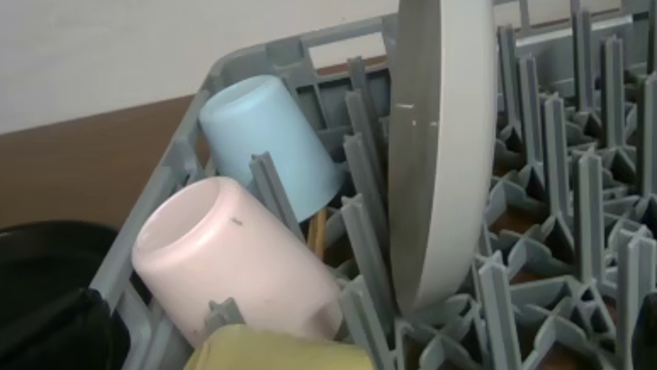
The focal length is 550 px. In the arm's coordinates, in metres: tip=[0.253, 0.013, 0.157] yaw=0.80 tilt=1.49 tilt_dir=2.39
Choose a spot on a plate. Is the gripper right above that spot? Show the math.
Plate: at (443, 117)
Going straight down, the gripper lands: below the picture
Gap right in the picture ≈ 0.020 m
Gap up in the picture ≈ 0.082 m
Picture right, in the arm's axes = (cos(yaw), sin(yaw)) = (cos(0.80), sin(0.80)) = (0.697, 0.717)
Picture up, in the arm's axes = (-sin(yaw), cos(yaw)) = (-0.717, 0.697)
Move = gap right × picture right + gap up × picture up = 0.020 × (0.697, 0.717) + 0.082 × (-0.717, 0.697) = (-0.045, 0.071) m
Target = tip + move = (0.253, 0.013) + (-0.045, 0.071) = (0.208, 0.084) m
Length of the move = √((-0.045)² + 0.071²) = 0.084 m
Lined up (within 0.02 m)? 0.084 ≥ 0.02, so no
